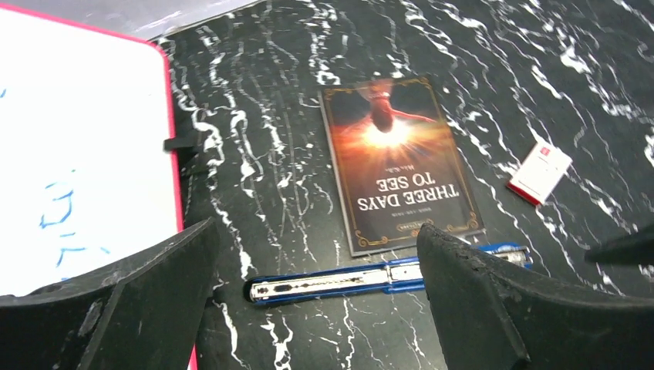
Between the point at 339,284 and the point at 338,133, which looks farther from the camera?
the point at 338,133

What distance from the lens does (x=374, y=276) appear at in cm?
32.5

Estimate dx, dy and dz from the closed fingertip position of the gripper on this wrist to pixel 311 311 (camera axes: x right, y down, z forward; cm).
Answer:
(-0.8, 10.7, 18.9)

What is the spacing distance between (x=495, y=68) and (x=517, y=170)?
0.145 m

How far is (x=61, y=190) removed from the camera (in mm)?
286

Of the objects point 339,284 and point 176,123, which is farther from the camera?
point 176,123

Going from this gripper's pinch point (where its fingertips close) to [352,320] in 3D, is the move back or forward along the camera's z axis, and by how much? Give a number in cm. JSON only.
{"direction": "forward", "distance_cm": 18.4}

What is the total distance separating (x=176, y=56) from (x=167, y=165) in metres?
0.204

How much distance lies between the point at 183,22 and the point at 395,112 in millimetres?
342

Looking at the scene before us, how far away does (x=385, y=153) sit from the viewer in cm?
38.3

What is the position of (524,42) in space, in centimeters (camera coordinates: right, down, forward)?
(27.5, -19.7, 44.5)

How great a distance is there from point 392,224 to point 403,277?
0.057 m

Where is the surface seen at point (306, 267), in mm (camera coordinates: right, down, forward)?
(-15, 84, 354)

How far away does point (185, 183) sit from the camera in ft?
1.297

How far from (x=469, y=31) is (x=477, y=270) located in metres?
0.463

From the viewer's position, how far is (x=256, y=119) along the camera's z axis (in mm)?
422

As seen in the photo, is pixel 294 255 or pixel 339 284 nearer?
pixel 339 284

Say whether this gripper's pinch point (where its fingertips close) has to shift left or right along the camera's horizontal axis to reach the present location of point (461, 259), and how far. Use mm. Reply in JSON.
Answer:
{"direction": "right", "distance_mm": 45}

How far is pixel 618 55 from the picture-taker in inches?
16.87

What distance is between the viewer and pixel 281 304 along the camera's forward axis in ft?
1.120

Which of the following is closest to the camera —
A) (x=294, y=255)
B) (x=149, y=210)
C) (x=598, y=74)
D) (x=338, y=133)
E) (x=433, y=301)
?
(x=433, y=301)

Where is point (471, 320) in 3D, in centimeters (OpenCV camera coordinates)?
(4.3, 3.8, 9.5)

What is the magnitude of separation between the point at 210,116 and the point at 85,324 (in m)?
0.392

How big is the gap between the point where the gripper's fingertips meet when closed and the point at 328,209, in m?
0.226

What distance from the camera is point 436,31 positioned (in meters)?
0.459

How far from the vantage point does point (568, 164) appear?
379mm

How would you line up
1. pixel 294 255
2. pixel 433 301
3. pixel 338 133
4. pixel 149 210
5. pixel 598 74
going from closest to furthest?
pixel 433 301 < pixel 149 210 < pixel 294 255 < pixel 338 133 < pixel 598 74
